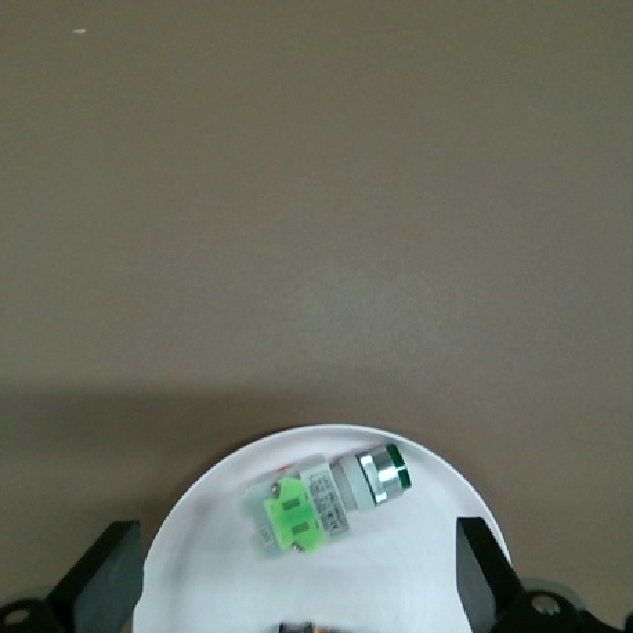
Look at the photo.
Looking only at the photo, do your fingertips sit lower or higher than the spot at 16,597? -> The fingertips are higher in the photo.
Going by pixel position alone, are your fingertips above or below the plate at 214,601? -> The fingertips appear above the plate at 214,601 in the image.
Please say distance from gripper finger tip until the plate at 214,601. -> Looks like 13.2 centimetres.
